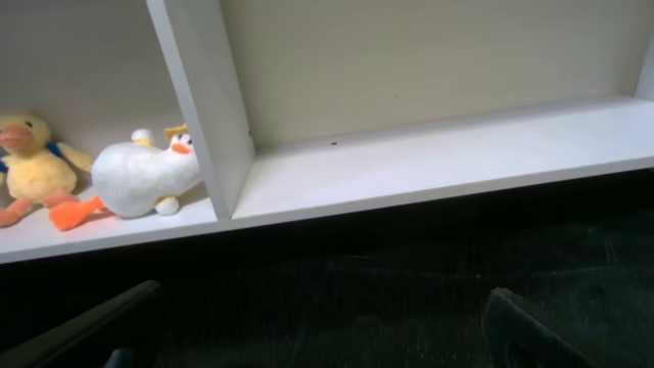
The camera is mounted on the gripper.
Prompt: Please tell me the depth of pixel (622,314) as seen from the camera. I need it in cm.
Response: From where the picture was taken, pixel (622,314) is about 26.4 cm away.

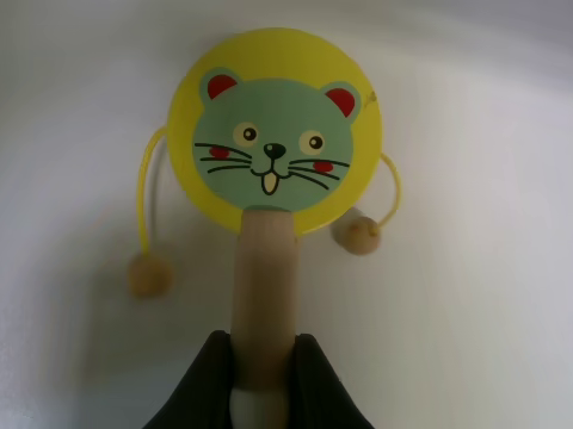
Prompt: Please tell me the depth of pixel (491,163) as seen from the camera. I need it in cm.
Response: From where the picture was taken, pixel (491,163) is about 15.4 cm away.

